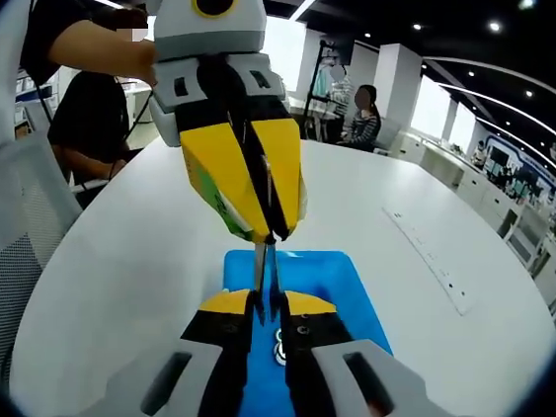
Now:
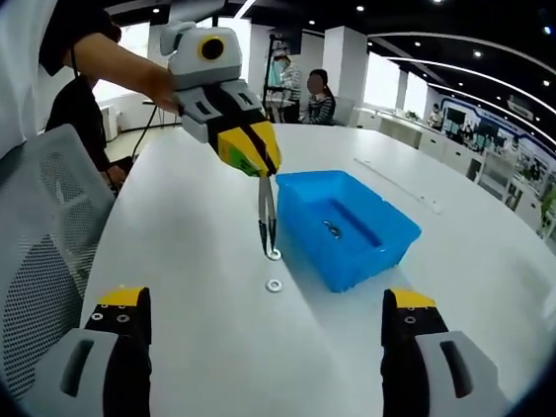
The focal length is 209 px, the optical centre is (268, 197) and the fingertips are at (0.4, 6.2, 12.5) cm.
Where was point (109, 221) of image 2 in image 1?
[58, 250]
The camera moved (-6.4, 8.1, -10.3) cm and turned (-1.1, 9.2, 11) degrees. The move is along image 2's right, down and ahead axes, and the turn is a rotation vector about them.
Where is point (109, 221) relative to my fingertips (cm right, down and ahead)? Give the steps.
Same point in image 1: (58, 250)
Lens distortion: too large to triangulate
Depth by eye ≈ 23.1 cm
Right of the camera ≈ -22.5 cm
Down from the camera ≈ 3.4 cm
From the fingertips = (right, down, depth) - fingertips = (-22.5, 3.4, 23.1) - (0.4, 6.2, 12.5) = (-22.9, -2.8, 10.6) cm
Would the fingertips close on that exact spot? no
